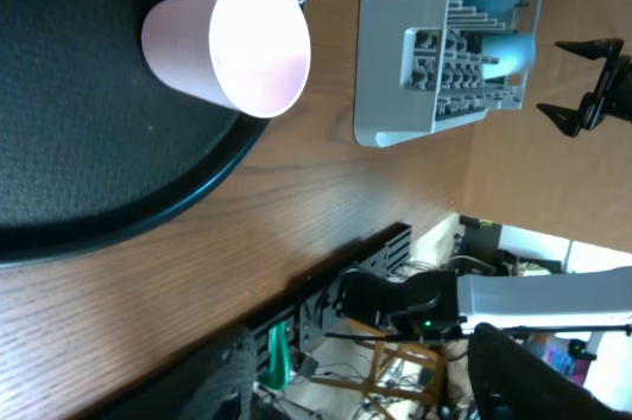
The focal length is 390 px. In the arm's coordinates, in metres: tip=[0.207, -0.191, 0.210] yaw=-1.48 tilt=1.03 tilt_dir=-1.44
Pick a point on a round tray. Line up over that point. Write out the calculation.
Round tray: pixel (107, 151)
Where the gripper would land: (1, 180)
Gap right in the picture: about 0.054 m
Gap up in the picture: about 0.003 m
Picture right, in the arm's axes = (cos(yaw), sin(yaw)) = (cos(-1.48), sin(-1.48)) = (0.091, -0.996)
Picture up, in the arm's axes = (-sin(yaw), cos(yaw)) = (0.996, 0.091)
Move = gap right * picture right + gap up * picture up = 0.054 * (0.091, -0.996) + 0.003 * (0.996, 0.091) = (0.008, -0.054) m
Goal = tip + move = (0.207, -0.191) + (0.008, -0.054) = (0.215, -0.245) m
Length of the move = sqrt(0.008^2 + (-0.054)^2) = 0.055 m
Already lined up (within 0.02 m)? 0.055 >= 0.02, so no
